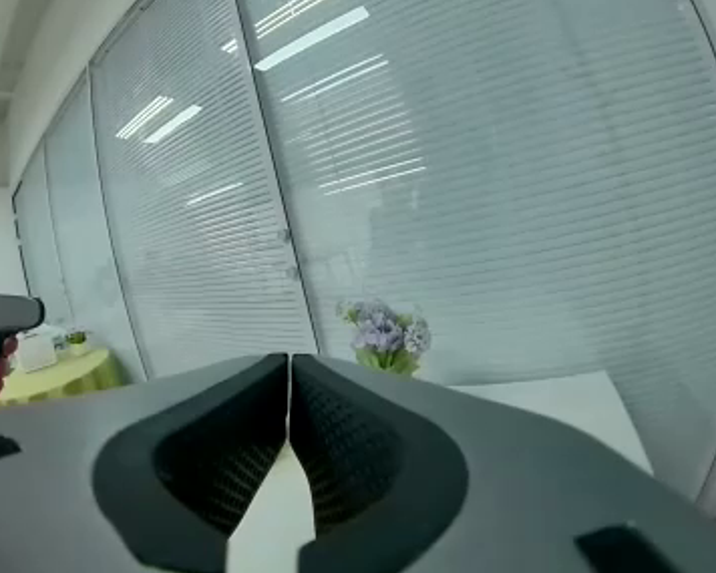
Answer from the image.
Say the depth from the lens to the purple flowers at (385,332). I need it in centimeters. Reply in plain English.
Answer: The purple flowers at (385,332) sits 49.1 cm from the camera.
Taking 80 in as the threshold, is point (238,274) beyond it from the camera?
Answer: no
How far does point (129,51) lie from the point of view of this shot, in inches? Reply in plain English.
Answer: Seen from the camera, point (129,51) lies at a depth of 32.8 in.
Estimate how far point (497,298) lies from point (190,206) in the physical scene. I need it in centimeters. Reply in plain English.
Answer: The estimated distance from point (497,298) to point (190,206) is 97.2 cm.
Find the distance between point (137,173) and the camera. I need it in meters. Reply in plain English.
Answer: Point (137,173) has a depth from the camera of 0.999 m.
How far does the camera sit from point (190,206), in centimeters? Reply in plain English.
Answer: Point (190,206) appears at a camera distance of 92.7 cm.
